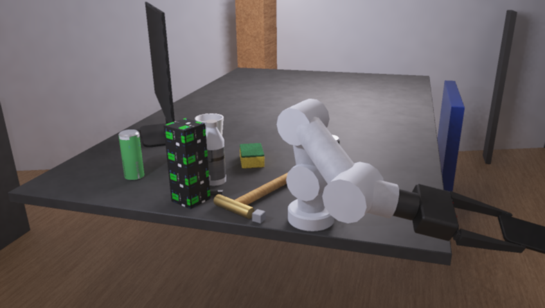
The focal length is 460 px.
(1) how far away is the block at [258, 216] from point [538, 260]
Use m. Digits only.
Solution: 2.09
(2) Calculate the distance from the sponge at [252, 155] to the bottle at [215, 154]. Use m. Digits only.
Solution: 0.15
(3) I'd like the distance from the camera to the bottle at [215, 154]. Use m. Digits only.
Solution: 1.20
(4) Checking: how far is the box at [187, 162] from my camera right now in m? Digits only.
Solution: 1.07
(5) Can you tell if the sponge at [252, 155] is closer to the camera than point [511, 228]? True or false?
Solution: false
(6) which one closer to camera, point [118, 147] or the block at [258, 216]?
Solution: block at [258, 216]
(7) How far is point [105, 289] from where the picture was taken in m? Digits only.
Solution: 2.29
